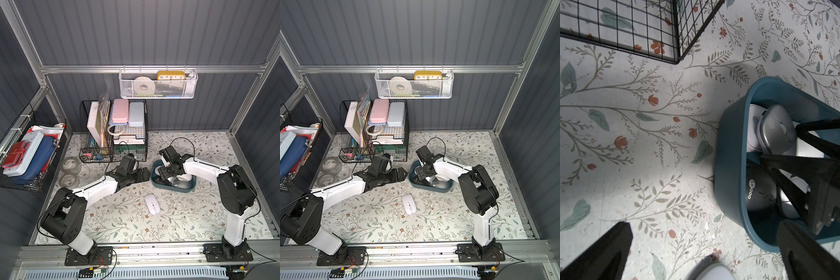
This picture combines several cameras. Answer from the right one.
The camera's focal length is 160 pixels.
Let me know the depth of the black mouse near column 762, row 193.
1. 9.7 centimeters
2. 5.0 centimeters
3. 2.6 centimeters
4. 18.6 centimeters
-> 4.
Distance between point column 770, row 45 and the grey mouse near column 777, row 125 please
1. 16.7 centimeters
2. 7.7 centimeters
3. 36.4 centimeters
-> 1.
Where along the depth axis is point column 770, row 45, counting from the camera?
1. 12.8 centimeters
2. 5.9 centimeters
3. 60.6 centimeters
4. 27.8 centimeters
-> 4.
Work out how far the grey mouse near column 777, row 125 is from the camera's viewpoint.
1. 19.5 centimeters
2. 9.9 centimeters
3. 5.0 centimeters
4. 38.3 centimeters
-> 1.
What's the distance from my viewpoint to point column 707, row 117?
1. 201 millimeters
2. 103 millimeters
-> 1.
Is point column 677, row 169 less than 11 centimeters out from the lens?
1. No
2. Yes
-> 1.
